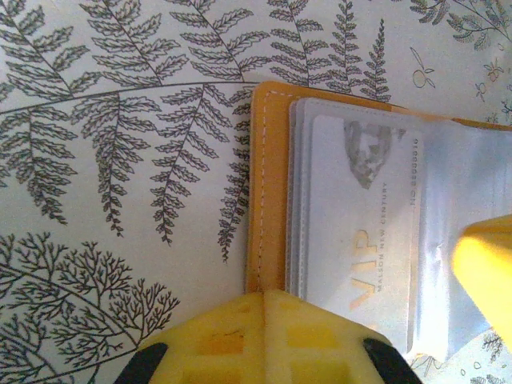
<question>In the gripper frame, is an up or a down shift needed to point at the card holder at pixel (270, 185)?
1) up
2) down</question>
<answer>1)</answer>
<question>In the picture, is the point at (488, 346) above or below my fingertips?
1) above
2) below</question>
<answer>2)</answer>
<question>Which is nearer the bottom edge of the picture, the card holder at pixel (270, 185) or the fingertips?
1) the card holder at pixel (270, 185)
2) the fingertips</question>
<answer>2)</answer>
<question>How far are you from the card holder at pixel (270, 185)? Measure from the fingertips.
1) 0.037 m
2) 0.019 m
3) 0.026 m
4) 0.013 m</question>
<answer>1)</answer>
